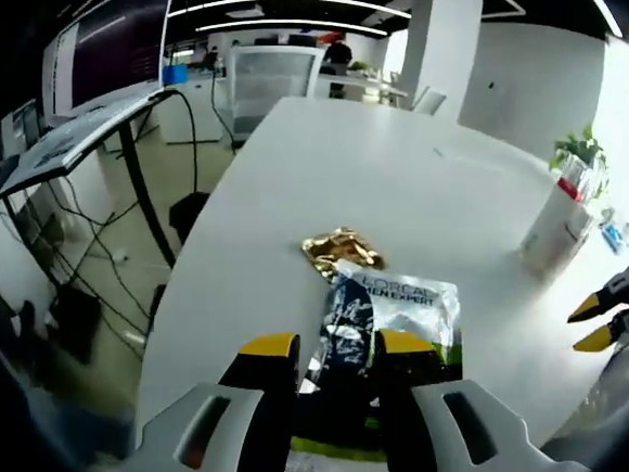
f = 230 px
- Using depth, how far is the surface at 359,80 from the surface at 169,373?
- About 303.6 cm
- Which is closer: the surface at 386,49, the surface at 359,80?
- The surface at 359,80
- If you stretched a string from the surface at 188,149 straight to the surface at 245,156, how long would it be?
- About 239.6 cm
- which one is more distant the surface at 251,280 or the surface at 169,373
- The surface at 251,280
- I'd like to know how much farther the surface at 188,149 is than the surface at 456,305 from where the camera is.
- About 200.7 cm
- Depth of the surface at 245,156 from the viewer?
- About 36.0 cm
